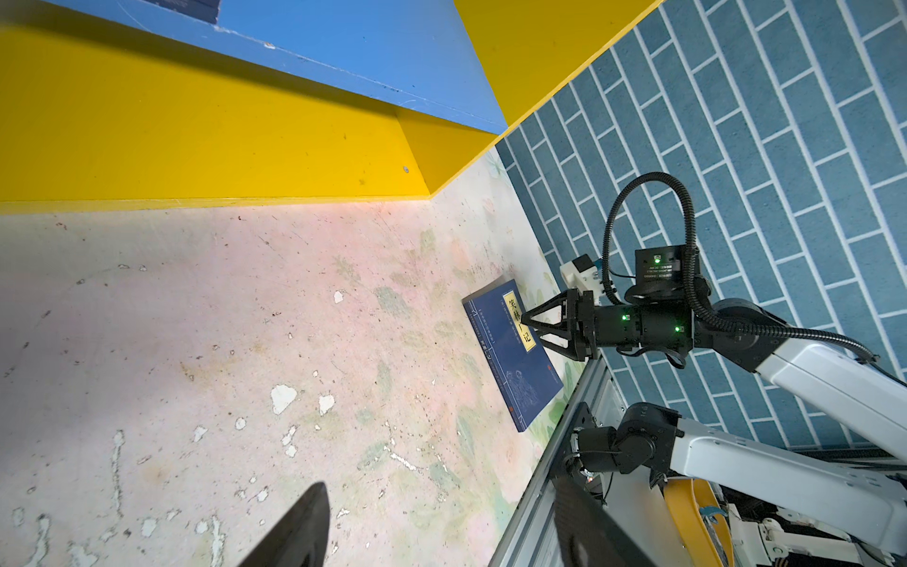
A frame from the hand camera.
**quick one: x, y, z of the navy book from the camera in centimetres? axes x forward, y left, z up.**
(47.5, -11.5, -7.0)

